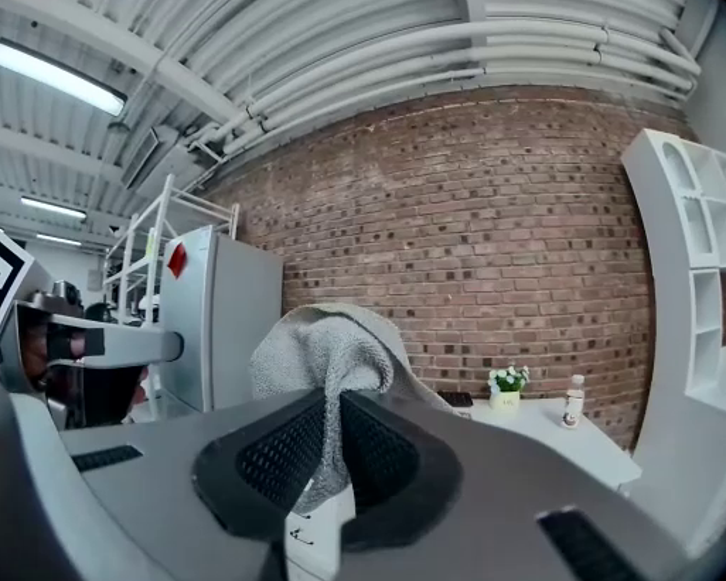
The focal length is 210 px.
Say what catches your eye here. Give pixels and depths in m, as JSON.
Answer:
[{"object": "cloth", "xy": [323, 351], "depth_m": 0.111}]

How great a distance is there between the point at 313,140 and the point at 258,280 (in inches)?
45.14

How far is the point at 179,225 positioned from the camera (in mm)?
1348

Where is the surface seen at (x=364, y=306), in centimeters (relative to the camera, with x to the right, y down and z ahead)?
(0.8, 8.4, 114.5)

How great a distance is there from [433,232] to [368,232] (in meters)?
0.351

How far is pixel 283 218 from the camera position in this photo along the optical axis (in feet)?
4.533

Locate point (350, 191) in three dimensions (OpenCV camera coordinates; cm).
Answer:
(-6.9, -60.7, 122.7)

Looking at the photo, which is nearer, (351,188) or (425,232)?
(425,232)

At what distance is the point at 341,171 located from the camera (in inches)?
49.50

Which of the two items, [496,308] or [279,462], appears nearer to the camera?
[279,462]

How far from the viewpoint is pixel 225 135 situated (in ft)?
3.967

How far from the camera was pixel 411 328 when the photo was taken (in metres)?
1.058

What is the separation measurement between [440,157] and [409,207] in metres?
0.354

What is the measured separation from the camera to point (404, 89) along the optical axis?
109.4cm

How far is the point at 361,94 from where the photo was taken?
3.534 feet

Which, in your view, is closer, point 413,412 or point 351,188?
point 413,412

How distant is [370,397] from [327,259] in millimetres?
1185

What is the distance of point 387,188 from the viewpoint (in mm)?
1150
